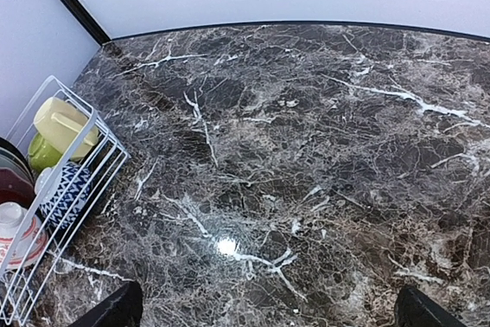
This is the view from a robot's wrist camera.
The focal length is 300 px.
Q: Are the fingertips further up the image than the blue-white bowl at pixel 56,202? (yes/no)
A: No.
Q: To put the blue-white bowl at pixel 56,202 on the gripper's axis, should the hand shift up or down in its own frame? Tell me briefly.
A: Shift down.
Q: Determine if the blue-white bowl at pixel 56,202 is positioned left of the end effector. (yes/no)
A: yes
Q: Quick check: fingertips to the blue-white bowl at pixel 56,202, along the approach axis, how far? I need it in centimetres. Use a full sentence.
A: Ignoring sideways offset, the blue-white bowl at pixel 56,202 is ahead of the fingertips along the gripper's pointing direction by 21.8 cm.
